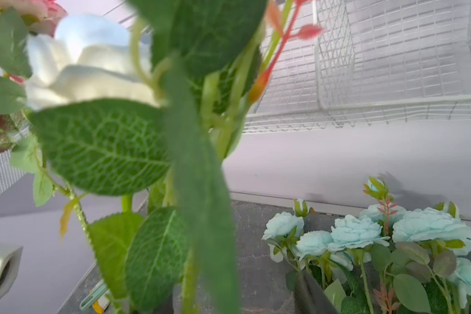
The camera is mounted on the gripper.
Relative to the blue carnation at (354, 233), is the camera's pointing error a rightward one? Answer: no
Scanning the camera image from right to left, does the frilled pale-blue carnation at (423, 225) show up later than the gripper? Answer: no
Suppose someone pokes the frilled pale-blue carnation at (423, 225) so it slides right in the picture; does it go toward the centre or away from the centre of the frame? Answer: away from the centre
